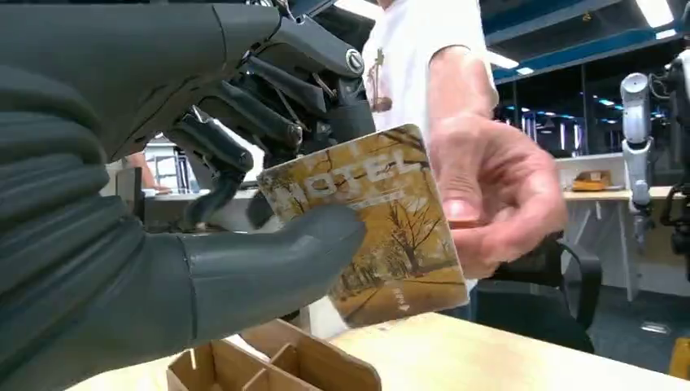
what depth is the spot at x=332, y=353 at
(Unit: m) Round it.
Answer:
I'd estimate 0.3 m.
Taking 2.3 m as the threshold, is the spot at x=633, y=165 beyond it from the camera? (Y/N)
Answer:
N.
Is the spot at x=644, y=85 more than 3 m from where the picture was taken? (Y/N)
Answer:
N.
